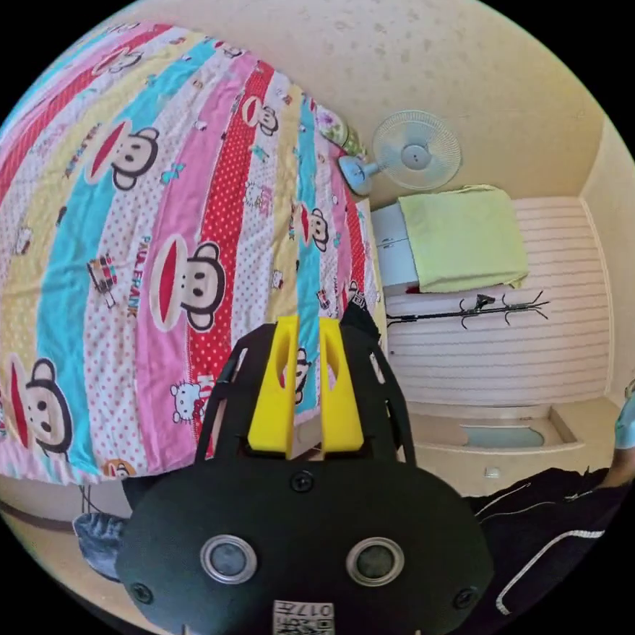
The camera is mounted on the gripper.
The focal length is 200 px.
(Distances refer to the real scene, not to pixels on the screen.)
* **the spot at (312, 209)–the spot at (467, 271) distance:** 1.6 m
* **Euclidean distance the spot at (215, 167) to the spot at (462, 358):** 2.5 m
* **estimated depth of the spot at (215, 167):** 0.4 m
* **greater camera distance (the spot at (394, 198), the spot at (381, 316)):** the spot at (394, 198)
